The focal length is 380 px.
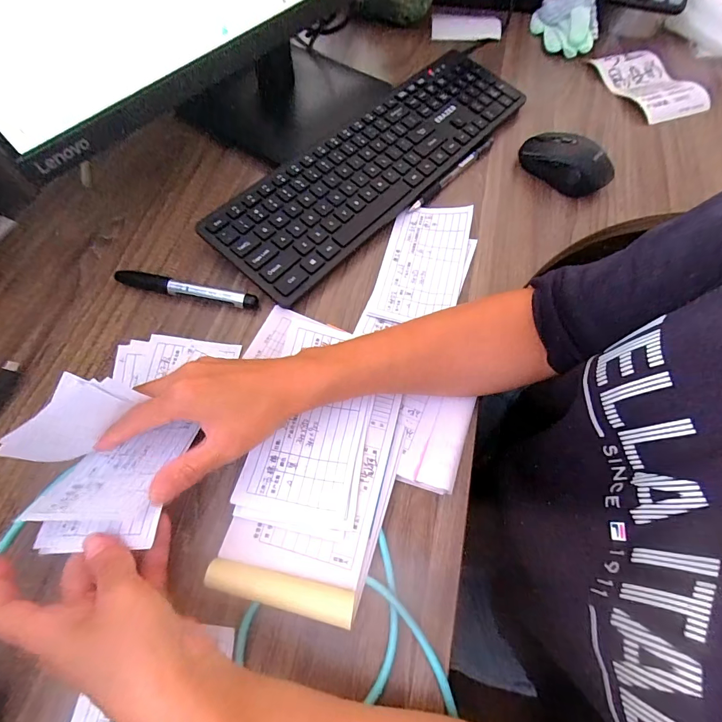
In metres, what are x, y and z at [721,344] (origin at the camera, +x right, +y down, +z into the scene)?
(0.159, -0.008, 0.167)

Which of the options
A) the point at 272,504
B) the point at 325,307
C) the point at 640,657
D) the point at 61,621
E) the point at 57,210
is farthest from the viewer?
the point at 57,210

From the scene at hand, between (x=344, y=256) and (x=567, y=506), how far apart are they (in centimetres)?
27.4

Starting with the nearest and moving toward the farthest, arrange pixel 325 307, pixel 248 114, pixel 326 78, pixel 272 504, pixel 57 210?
pixel 272 504 → pixel 325 307 → pixel 57 210 → pixel 248 114 → pixel 326 78

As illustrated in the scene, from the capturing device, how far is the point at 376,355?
266mm

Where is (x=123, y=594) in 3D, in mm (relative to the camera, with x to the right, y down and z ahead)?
(-118, 116, 189)

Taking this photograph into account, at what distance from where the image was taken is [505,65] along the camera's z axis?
20.99 inches

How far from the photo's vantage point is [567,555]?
0.771 ft

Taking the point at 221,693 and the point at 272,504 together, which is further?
the point at 272,504

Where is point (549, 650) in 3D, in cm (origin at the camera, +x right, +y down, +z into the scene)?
(11.5, 17.6, 23.2)

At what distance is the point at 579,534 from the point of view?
0.230 meters

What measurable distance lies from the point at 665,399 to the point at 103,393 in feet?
1.007

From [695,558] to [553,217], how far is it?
1.159 ft

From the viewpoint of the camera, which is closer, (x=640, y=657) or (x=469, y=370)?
(x=640, y=657)

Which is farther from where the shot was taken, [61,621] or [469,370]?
[469,370]

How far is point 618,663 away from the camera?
167 mm

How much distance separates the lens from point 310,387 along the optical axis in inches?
9.95

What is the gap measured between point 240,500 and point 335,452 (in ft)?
0.238

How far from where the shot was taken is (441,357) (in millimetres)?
275

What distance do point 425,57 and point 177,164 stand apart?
426 millimetres

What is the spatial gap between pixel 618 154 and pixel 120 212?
574mm

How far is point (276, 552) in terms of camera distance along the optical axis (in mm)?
252

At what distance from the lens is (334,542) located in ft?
0.835
